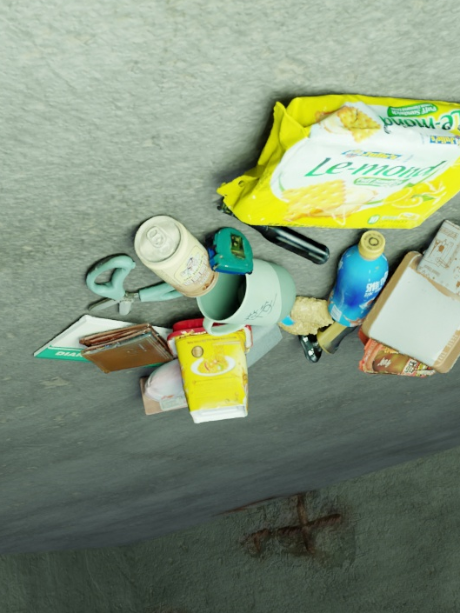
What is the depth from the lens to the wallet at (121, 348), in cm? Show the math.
Edges: (82, 355), (165, 341)
Real span across the view ≈ 11.8 cm
Span in pixels = √((165 - 82)² + (355 - 341)²) = 84 px
Focal length ≈ 800 px
Distance from the camera = focal length · real span / span in pixels = 800 · 11.8 / 84 = 112.4 cm
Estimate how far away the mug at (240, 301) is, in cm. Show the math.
Edges: (196, 298), (295, 298)
Real span across the view ≈ 12.2 cm
Span in pixels = 295 - 196 = 99 px
Distance from the camera = focal length · real span / span in pixels = 800 · 12.2 / 99 = 98.6 cm
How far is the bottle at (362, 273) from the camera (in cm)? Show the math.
Edges: (378, 231), (340, 324)
Real span across the view ≈ 13.2 cm
Span in pixels = √((378 - 340)² + (324 - 231)²) = 100 px
Distance from the camera = focal length · real span / span in pixels = 800 · 13.2 / 100 = 105.6 cm
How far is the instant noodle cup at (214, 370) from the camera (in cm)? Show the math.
Edges: (201, 327), (201, 423)
Real span across the view ≈ 13.1 cm
Span in pixels = 423 - 327 = 96 px
Distance from the camera = focal length · real span / span in pixels = 800 · 13.1 / 96 = 109.2 cm
